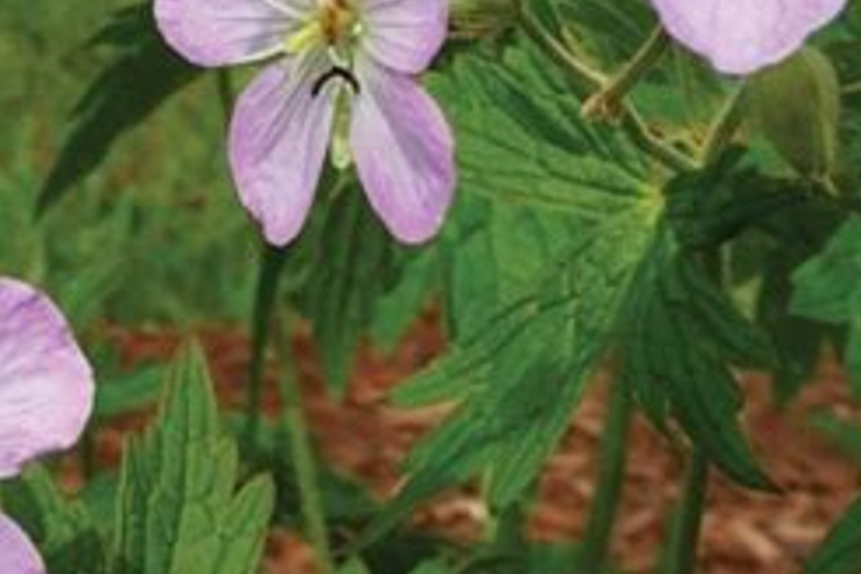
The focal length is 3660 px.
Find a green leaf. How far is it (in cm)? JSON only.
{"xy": [117, 96], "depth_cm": 29.9}
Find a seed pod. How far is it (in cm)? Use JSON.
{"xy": [799, 110], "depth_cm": 20.5}
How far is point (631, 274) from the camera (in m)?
0.221
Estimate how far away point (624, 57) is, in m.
0.232
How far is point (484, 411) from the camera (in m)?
0.225
